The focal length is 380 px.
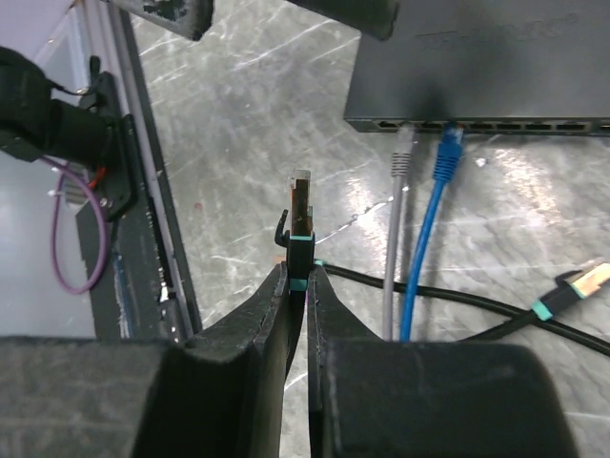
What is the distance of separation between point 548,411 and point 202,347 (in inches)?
2.11

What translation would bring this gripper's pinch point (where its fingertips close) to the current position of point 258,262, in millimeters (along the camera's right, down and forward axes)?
(-38, 10, 155)

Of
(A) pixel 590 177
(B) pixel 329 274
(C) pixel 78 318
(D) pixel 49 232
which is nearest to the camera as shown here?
(A) pixel 590 177

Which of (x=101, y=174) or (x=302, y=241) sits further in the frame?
(x=101, y=174)

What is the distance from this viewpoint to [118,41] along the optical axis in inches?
19.31

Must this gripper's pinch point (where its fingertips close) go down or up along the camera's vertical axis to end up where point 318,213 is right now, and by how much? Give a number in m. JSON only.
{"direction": "up", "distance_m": 0.029}

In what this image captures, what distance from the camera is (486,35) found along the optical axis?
21.0 cm

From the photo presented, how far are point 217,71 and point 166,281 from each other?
21.2 cm

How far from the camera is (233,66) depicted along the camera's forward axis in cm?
35.9

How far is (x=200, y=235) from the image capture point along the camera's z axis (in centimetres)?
34.5

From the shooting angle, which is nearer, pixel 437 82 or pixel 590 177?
pixel 590 177

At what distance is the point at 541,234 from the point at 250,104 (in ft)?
0.831

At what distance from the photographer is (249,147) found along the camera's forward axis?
0.330 meters

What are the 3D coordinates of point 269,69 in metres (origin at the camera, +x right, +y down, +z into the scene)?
(-0.038, -0.141, 0.333)

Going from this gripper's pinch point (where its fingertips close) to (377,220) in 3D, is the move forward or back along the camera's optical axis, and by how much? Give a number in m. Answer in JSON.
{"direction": "forward", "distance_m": 0.105}

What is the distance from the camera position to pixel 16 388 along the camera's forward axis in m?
0.031

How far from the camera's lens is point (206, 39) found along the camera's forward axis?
389 mm

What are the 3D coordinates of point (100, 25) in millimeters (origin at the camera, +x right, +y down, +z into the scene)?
(-295, -281, 517)

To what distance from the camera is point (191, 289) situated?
0.345 metres

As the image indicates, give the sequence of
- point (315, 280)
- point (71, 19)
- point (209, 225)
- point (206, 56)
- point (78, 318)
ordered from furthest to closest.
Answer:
point (71, 19) > point (78, 318) > point (206, 56) > point (209, 225) > point (315, 280)

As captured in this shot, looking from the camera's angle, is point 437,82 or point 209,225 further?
point 209,225

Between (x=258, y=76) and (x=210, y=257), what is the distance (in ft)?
0.552

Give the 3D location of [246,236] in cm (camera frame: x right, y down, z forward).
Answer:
(-5.5, 0.8, 31.6)

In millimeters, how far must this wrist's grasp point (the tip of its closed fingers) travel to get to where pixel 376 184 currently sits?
130

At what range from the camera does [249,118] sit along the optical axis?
336 mm

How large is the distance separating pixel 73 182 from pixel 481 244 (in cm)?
48.2

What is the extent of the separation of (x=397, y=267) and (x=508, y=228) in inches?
2.71
